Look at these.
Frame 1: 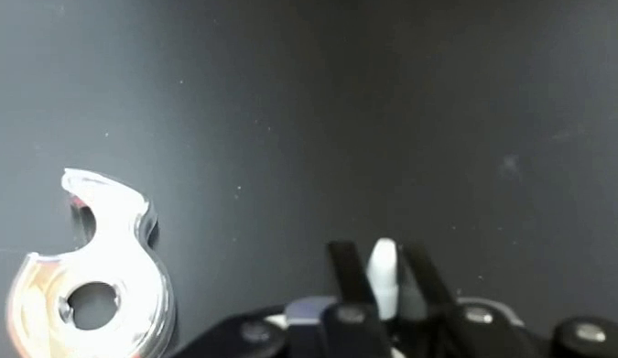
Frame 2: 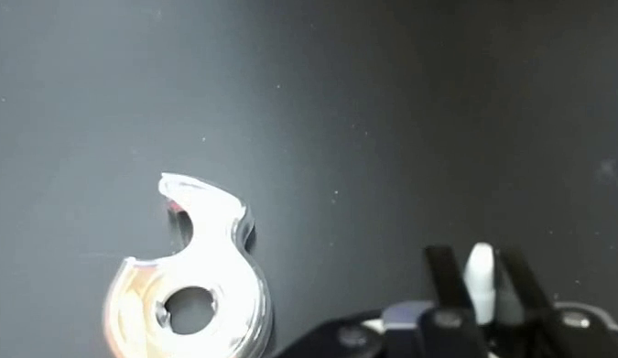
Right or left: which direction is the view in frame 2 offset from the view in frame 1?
left

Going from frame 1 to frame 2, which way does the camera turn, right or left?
left

